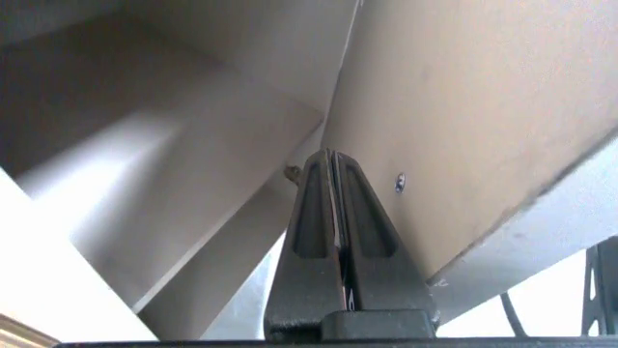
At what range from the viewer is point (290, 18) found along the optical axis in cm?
45.1
